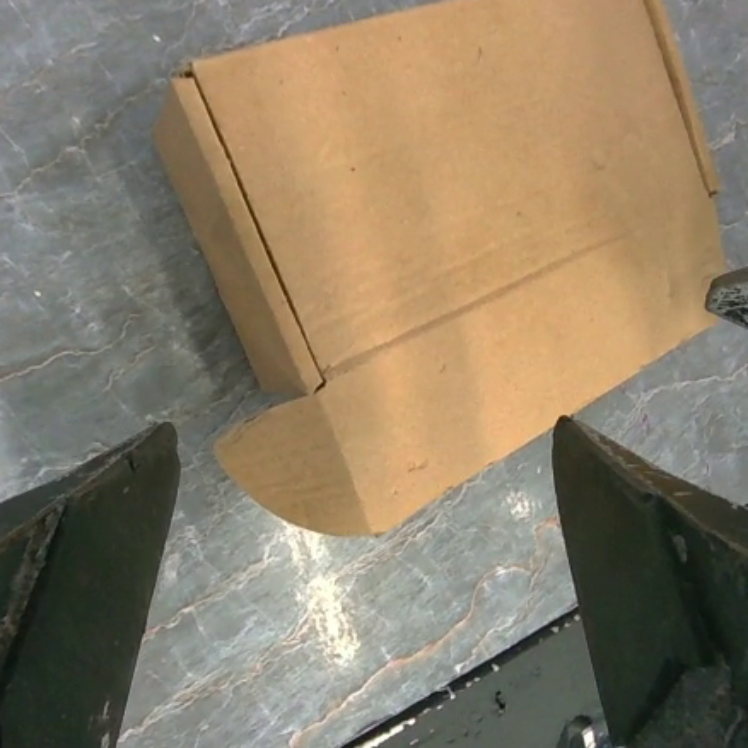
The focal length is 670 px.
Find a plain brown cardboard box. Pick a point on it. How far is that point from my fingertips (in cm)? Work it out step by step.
Where the fingertips would meet: at (362, 442), depth ≈ 14.9 cm
Plain brown cardboard box: at (448, 200), depth ≈ 20.3 cm
Forward = object depth - fingertip depth = 20.3 - 14.9 = 5.4 cm
Right of the fingertips ≈ 2.5 cm
Down from the fingertips ≈ -6.6 cm
Straight-line distance = sqrt(forward^2 + right^2 + down^2) = sqrt(5.4^2 + 2.5^2 + (-6.6)^2) = 8.9 cm
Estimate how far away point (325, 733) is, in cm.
23.5
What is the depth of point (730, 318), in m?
0.223
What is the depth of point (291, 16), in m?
0.239
